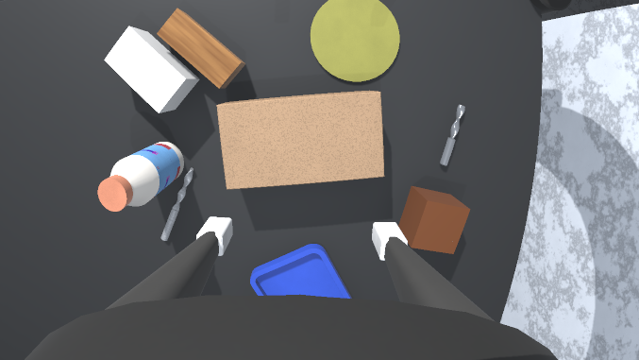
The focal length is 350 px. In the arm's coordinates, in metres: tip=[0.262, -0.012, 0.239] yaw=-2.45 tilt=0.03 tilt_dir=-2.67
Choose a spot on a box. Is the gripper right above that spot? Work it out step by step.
Box: pixel (302, 139)
Spot straight below the gripper: (298, 142)
Gap right in the image ~ 0.004 m
Gap up in the image ~ 0.003 m
Image right, in the arm's axes = (cos(yaw), sin(yaw)) = (cos(-2.45), sin(-2.45)) = (-0.770, -0.638)
Image up, in the arm's axes = (-sin(yaw), cos(yaw)) = (0.638, -0.770)
Move = gap right * image right + gap up * image up = 0.004 * (-0.770, -0.638) + 0.003 * (0.638, -0.770) = (-0.001, -0.005) m
New position = tip + move = (0.262, -0.012) + (-0.001, -0.005) = (0.261, -0.017) m
Distance to move = sqrt((-0.001)**2 + (-0.005)**2) = 0.005 m
Lined up (within 0.02 m)? 0.005 < 0.02, so yes
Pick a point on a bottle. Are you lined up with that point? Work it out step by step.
Bottle: pixel (141, 177)
Spot straight below the gripper: (298, 142)
Gap right in the image ~ -0.144 m
Gap up in the image ~ -0.028 m
Image right, in the arm's axes = (cos(yaw), sin(yaw)) = (cos(-2.45), sin(-2.45)) = (-0.770, -0.638)
Image up, in the arm's axes = (-sin(yaw), cos(yaw)) = (0.638, -0.770)
Move = gap right * image right + gap up * image up = -0.144 * (-0.770, -0.638) + (-0.028) * (0.638, -0.770) = (0.093, 0.113) m
New position = tip + move = (0.262, -0.012) + (0.093, 0.113) = (0.355, 0.101) m
Distance to move = sqrt(0.093**2 + 0.113**2) = 0.146 m
Lined up (within 0.02 m)? 0.146 >= 0.02, so no
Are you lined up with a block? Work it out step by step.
Block: pixel (200, 48)
Spot straight below the gripper: (298, 142)
Gap right in the image ~ -0.105 m
Gap up in the image ~ 0.094 m
Image right, in the arm's axes = (cos(yaw), sin(yaw)) = (cos(-2.45), sin(-2.45)) = (-0.770, -0.638)
Image up, in the arm's axes = (-sin(yaw), cos(yaw)) = (0.638, -0.770)
Move = gap right * image right + gap up * image up = -0.105 * (-0.770, -0.638) + 0.094 * (0.638, -0.770) = (0.141, -0.005) m
New position = tip + move = (0.262, -0.012) + (0.141, -0.005) = (0.403, -0.017) m
Distance to move = sqrt(0.141**2 + (-0.005)**2) = 0.141 m
Lined up (within 0.02 m)? 0.141 >= 0.02, so no
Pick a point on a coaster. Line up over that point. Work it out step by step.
Coaster: pixel (355, 37)
Spot straight below the gripper: (298, 142)
Gap right in the image ~ 0.061 m
Gap up in the image ~ 0.113 m
Image right, in the arm's axes = (cos(yaw), sin(yaw)) = (cos(-2.45), sin(-2.45)) = (-0.770, -0.638)
Image up, in the arm's axes = (-sin(yaw), cos(yaw)) = (0.638, -0.770)
Move = gap right * image right + gap up * image up = 0.061 * (-0.770, -0.638) + 0.113 * (0.638, -0.770) = (0.025, -0.126) m
New position = tip + move = (0.262, -0.012) + (0.025, -0.126) = (0.287, -0.138) m
Distance to move = sqrt(0.025**2 + (-0.126)**2) = 0.128 m
Lined up to begin with (within 0.02 m)? 0.128 >= 0.02, so no
